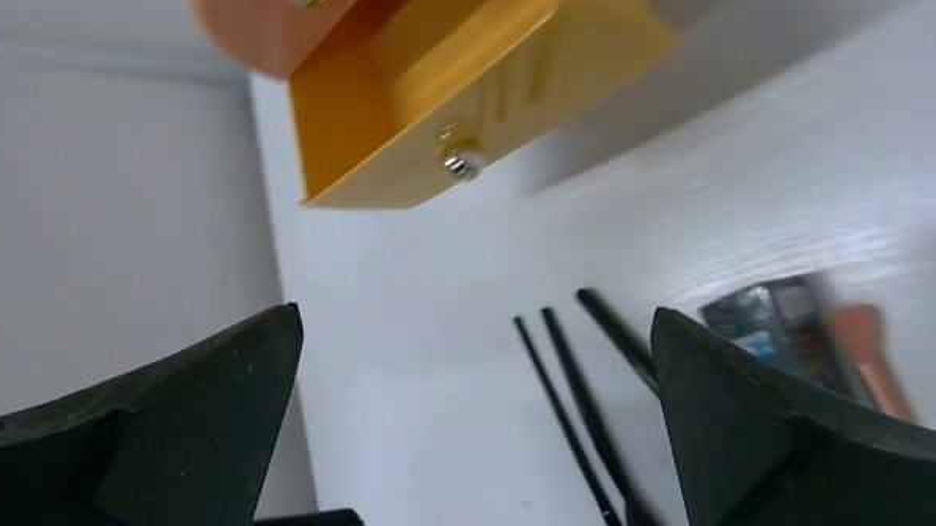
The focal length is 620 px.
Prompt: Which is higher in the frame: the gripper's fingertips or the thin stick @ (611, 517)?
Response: the gripper's fingertips

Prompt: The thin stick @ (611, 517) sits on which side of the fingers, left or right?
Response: right

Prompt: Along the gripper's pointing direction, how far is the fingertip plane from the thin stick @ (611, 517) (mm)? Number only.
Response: 49

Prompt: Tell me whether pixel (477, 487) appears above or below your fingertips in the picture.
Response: below

